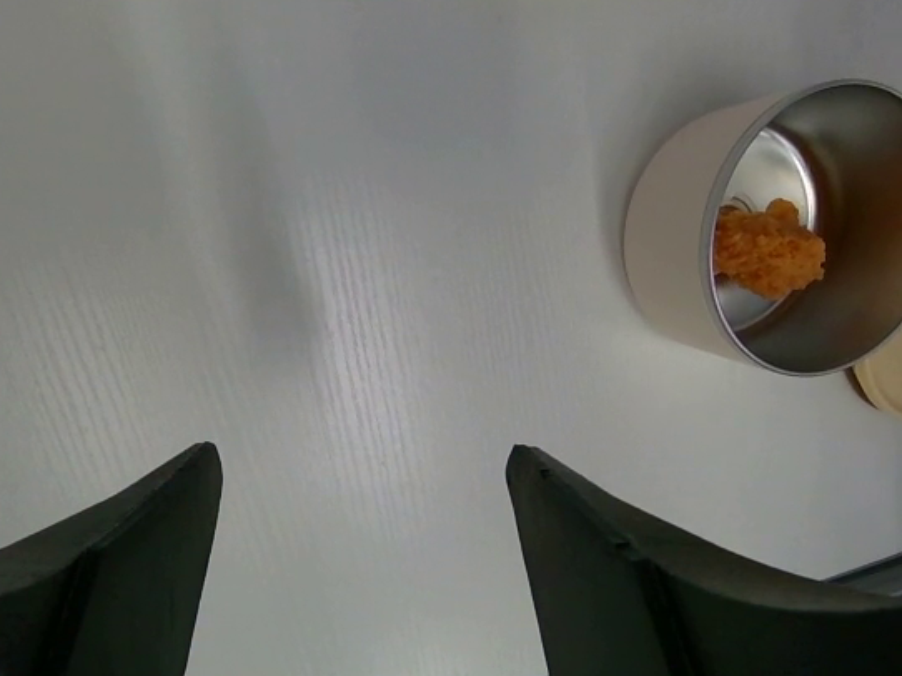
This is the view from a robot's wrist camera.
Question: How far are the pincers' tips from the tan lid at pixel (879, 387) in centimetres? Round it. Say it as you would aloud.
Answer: Thirty-three centimetres.

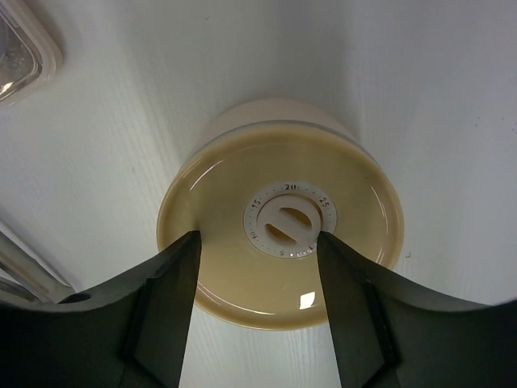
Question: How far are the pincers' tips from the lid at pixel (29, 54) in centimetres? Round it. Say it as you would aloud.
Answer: Fourteen centimetres.

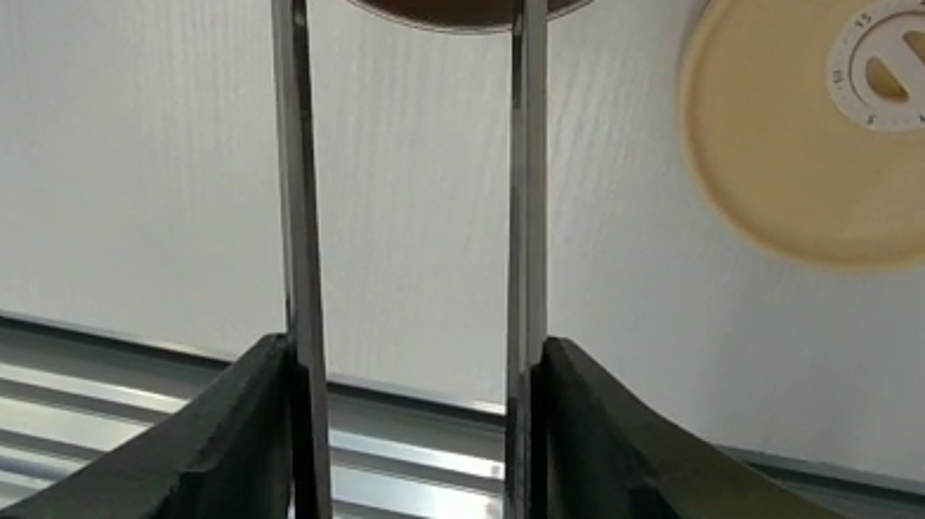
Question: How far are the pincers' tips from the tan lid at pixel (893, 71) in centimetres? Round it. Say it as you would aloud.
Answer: Nineteen centimetres.

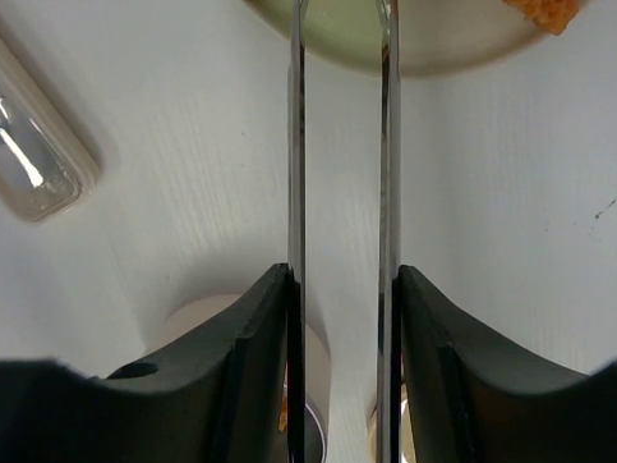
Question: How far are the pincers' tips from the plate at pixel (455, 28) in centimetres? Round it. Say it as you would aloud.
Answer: Fourteen centimetres.

